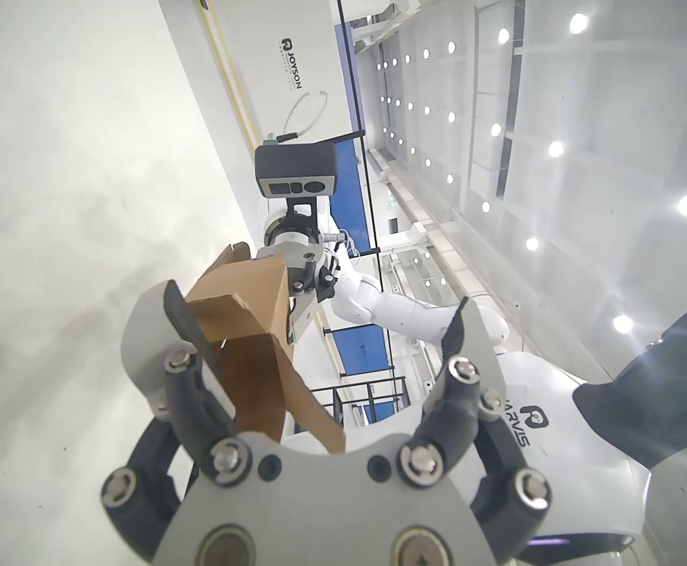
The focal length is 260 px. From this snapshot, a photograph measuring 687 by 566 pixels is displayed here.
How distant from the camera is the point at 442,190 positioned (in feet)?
20.379

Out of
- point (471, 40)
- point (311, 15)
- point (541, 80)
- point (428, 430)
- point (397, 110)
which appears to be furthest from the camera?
point (397, 110)

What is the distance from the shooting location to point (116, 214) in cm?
29.1

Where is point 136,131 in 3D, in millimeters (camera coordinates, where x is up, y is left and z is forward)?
(218, 267, 339)

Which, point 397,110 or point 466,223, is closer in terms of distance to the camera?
point 466,223

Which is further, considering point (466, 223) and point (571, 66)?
point (466, 223)

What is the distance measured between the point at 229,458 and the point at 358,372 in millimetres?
5179

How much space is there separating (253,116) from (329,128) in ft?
2.565

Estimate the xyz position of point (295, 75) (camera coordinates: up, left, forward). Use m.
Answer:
(1.987, 0.304, 2.316)

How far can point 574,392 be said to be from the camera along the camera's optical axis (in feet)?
1.197

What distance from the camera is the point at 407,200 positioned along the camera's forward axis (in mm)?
6907

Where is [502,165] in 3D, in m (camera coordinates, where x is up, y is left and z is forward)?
(2.182, -3.087, 4.400)

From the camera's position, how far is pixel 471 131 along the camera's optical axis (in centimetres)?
474.1

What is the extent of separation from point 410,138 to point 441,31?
2.337m

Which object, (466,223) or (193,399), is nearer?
(193,399)

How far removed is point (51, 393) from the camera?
19.4cm

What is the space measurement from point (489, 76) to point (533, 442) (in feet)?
18.746

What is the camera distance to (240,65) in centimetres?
228.3

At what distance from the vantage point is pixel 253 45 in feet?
7.161

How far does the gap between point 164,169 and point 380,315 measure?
1.687 ft

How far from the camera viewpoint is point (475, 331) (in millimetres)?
98

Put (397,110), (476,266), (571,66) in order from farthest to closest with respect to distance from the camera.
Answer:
(397,110) > (476,266) > (571,66)

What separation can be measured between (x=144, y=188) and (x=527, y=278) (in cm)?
551.4
